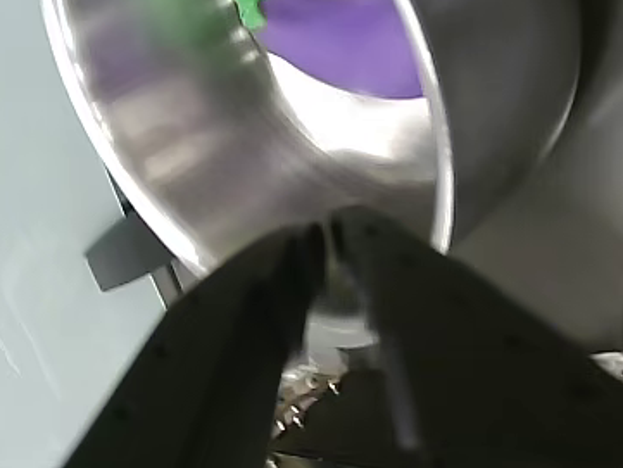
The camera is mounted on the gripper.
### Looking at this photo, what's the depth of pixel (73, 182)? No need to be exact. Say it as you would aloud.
fifty-six centimetres

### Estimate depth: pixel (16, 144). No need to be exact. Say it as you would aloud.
fifty-two centimetres

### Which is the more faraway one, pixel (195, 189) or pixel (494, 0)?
pixel (195, 189)

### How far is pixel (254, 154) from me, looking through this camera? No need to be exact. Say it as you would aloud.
thirty-four centimetres

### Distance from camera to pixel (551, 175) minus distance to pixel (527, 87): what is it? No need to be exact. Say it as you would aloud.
eight centimetres

